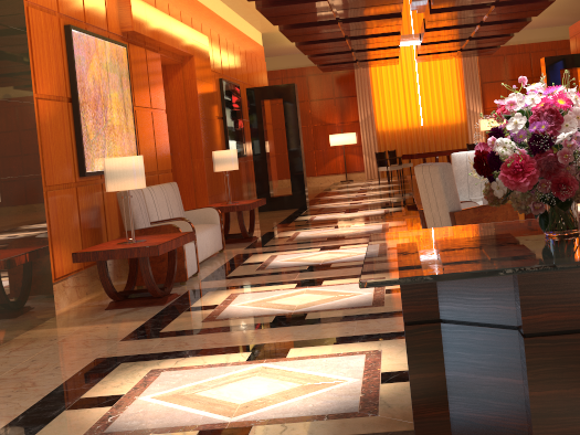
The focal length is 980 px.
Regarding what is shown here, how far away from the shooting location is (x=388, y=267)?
346 cm

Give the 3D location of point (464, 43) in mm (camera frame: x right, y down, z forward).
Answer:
(4203, -4186, 23207)

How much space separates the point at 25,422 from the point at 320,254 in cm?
624

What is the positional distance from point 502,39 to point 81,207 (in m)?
15.6

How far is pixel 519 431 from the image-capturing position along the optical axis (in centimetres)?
349

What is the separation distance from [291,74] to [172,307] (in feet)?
76.7

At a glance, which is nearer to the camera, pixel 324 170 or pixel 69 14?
pixel 69 14

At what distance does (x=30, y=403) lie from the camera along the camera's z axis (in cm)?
529

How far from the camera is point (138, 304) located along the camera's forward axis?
841 centimetres

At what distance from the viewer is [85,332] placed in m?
7.34

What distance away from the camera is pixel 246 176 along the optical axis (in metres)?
19.7

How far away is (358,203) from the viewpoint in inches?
754

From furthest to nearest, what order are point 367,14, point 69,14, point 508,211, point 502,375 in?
point 367,14 > point 69,14 > point 508,211 > point 502,375

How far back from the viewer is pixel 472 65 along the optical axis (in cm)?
3013

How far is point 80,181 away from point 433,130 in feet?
72.7

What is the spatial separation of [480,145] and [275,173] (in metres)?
20.4

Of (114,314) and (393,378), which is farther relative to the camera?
(114,314)

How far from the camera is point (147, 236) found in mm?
8961

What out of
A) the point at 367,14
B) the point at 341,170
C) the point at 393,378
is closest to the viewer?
the point at 393,378

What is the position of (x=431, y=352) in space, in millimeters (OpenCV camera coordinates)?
(538, 512, 3736)

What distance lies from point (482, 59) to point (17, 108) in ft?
79.3

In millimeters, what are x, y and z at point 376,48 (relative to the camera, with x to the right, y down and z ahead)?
(2006, -3946, 22522)

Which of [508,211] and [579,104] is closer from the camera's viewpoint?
[579,104]
